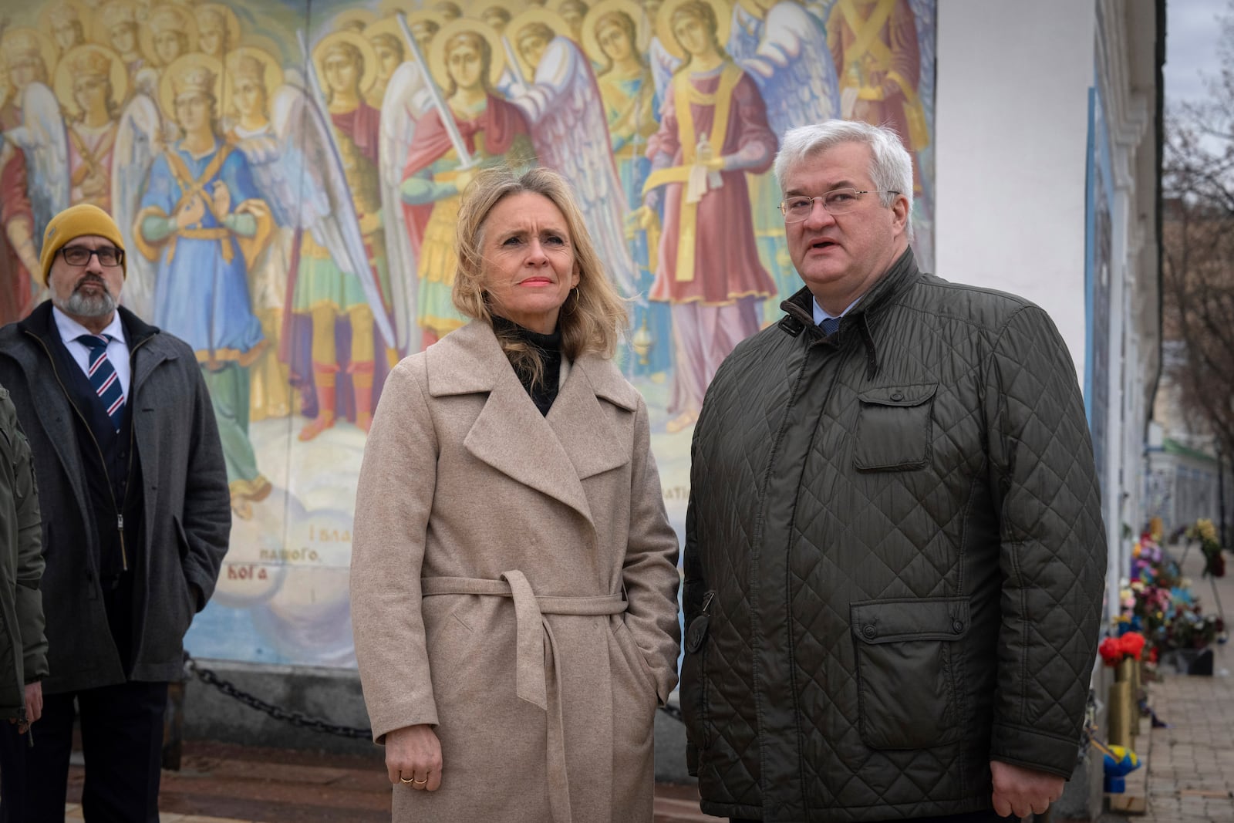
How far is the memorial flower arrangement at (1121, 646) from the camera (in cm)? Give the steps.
Edges: (1098, 652), (1145, 641)
True span ≈ 24.8 cm
Span in pixels = √((1145 - 1098)² + (652 - 641)²) = 48 px
Focal length ≈ 1310 px
Distance = focal length · true span / span in pixels = 1310 · 24.8 / 48 = 676.8 cm
